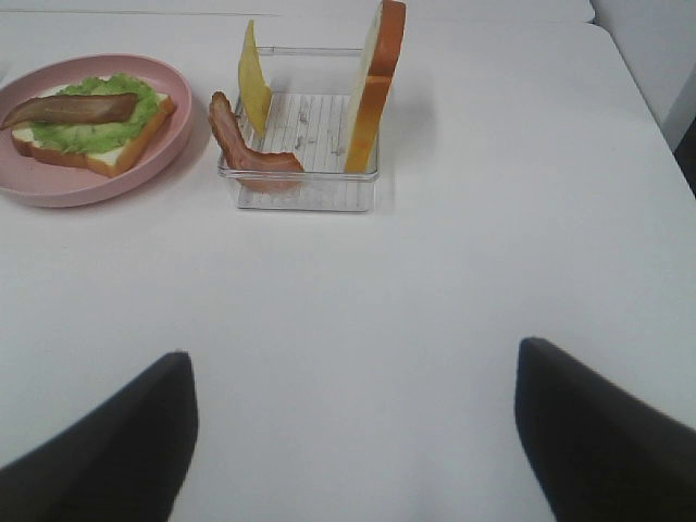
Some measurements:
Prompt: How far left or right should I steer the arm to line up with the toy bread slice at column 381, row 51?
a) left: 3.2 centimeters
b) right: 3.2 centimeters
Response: b) right: 3.2 centimeters

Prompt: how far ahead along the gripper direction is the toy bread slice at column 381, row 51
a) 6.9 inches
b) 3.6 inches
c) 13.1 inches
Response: c) 13.1 inches

